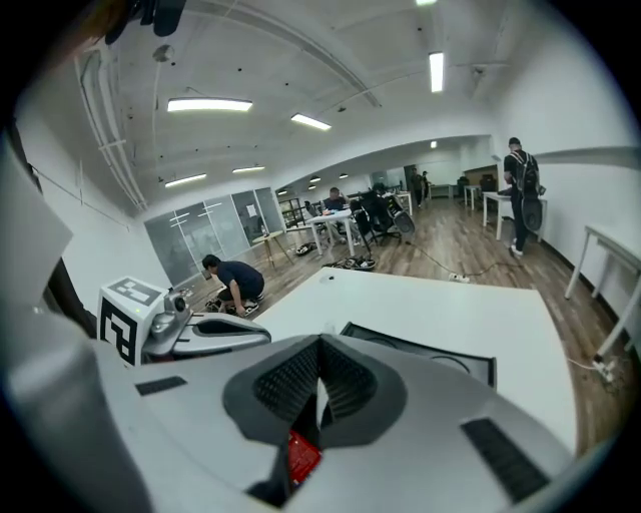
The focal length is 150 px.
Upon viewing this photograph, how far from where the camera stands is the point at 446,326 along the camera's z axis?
0.260 m

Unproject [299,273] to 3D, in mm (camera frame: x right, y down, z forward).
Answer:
(-380, 215, 2551)

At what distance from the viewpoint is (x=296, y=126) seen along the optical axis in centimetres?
343.3

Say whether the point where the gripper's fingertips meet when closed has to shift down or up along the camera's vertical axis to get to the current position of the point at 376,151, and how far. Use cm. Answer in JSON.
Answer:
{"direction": "up", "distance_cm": 296.7}

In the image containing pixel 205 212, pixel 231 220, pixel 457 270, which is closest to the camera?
pixel 457 270

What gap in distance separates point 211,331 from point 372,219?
9.063 ft

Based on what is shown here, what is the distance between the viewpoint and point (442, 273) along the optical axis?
5.012ft

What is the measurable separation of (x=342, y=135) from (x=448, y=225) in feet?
11.707

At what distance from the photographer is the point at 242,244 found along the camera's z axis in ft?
16.330

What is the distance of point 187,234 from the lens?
366.1 cm

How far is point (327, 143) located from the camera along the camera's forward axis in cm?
378.8

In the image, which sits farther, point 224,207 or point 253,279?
point 224,207

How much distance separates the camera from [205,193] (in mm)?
3956

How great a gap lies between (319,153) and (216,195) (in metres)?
3.615

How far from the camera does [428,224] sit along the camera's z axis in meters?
3.060

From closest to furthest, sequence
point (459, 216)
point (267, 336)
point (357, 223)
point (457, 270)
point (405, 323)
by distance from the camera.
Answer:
point (267, 336) → point (405, 323) → point (457, 270) → point (357, 223) → point (459, 216)

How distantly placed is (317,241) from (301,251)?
519mm

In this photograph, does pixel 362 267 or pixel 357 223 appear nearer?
pixel 362 267

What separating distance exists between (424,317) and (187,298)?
420.8 centimetres

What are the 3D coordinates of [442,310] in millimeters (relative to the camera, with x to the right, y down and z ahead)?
(291, 121, 302)

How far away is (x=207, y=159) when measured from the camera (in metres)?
3.393

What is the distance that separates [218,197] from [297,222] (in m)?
2.982

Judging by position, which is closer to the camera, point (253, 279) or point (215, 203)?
point (253, 279)

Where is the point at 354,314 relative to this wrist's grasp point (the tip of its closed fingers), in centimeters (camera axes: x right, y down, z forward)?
(9.2, 9.1, 28.3)

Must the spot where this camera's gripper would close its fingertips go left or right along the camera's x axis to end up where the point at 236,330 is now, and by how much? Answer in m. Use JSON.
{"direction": "left", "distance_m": 0.104}

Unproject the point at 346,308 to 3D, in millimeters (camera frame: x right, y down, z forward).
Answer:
(68, 136, 419)

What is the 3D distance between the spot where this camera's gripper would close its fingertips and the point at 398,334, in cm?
27.4
